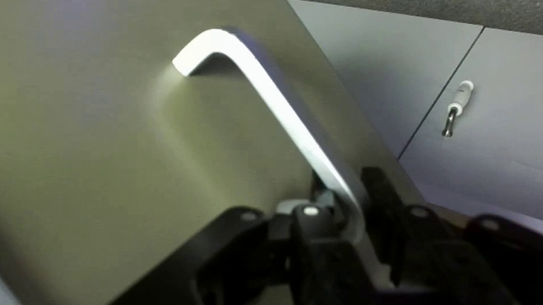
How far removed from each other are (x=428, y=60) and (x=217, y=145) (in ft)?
2.401

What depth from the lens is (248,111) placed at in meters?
0.178

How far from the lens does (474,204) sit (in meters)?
0.433

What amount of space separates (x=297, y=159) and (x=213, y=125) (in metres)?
0.042

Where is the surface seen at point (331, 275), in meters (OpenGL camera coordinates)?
(0.013, -0.027, -0.091)

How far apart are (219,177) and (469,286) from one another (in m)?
0.096

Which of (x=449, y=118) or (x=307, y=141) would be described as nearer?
(x=307, y=141)

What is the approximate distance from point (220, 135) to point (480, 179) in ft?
1.308

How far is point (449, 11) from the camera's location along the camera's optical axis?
3.979ft

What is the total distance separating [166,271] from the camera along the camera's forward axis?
0.321 ft

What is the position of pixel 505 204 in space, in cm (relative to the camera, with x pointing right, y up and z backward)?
(23.9, -5.4, -44.2)

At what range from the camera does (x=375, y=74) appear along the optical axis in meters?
0.751

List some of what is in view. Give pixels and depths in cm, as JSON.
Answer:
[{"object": "handle", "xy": [284, 111], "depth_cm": 15.5}]

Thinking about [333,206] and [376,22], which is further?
[376,22]

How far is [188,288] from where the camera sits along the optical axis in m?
0.093

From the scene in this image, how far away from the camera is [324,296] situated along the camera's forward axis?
0.085m

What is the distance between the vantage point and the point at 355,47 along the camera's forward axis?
887 mm

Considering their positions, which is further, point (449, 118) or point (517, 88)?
point (517, 88)
